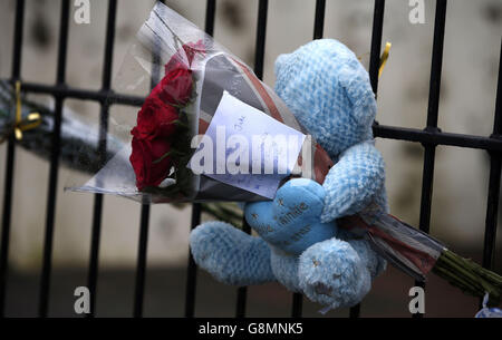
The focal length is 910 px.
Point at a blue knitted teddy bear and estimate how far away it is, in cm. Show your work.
Position in the image: (308, 202)
Edges: (286, 287), (348, 50)
Apparent size = √((348 - 286)² + (287 - 50)²) = 245 px
Actual size ≈ 26.8 cm
Distance from the camera = focal length × actual size / apparent size = 910 × 26.8 / 245 = 99.5 cm
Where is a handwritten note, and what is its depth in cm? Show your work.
Position in the image: (248, 147)
Edges: (208, 129), (292, 167)
Apparent size = √((292 - 208)² + (167 - 129)²) = 92 px
Actual size ≈ 10.1 cm
Distance from the camera = focal length × actual size / apparent size = 910 × 10.1 / 92 = 99.9 cm
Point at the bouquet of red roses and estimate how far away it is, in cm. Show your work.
Position in the image: (165, 127)
Edges: (153, 191), (183, 45)
Apparent size = √((183 - 153)² + (191 - 45)²) = 149 px
Actual size ≈ 16.1 cm
Distance from the camera = focal length × actual size / apparent size = 910 × 16.1 / 149 = 98.3 cm
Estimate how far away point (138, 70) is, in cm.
103.5
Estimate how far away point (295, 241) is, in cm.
99.9
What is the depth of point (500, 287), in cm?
107.8
